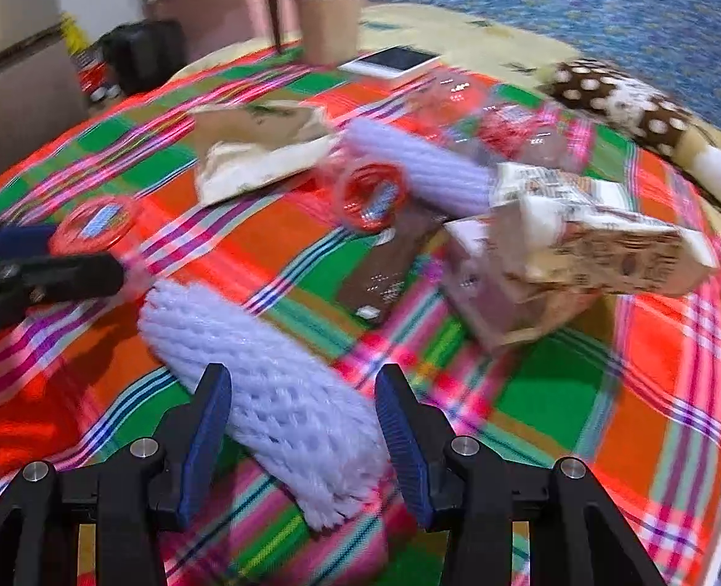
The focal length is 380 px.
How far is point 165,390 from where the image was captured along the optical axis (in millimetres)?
133

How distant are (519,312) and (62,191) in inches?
12.44

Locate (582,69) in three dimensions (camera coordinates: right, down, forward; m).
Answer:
(0.450, -0.413, 0.545)

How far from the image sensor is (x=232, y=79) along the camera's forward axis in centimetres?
35.9

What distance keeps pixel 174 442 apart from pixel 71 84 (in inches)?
34.29

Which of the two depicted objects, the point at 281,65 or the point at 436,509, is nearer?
the point at 436,509

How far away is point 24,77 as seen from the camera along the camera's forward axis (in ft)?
1.410

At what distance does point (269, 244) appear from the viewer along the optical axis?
0.194 m

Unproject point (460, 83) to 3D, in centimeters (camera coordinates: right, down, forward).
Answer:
(7.2, -13.8, 22.1)

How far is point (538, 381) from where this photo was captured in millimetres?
150

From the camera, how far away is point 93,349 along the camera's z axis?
140 millimetres

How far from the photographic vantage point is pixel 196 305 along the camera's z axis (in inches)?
5.62

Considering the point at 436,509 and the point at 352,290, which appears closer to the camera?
the point at 436,509

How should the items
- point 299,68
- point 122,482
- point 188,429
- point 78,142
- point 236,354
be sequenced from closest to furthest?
point 122,482 < point 188,429 < point 236,354 < point 78,142 < point 299,68

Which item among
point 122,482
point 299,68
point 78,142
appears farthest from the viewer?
point 299,68

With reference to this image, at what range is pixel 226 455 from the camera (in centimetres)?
12.1

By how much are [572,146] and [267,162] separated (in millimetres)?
258

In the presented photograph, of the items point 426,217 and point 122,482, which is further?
point 426,217

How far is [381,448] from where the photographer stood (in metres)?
0.119

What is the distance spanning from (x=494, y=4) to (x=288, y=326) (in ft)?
4.670

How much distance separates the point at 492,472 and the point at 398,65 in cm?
42.0

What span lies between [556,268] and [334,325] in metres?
0.094

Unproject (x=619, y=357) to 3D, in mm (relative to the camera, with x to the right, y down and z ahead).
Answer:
(130, 32, 155)
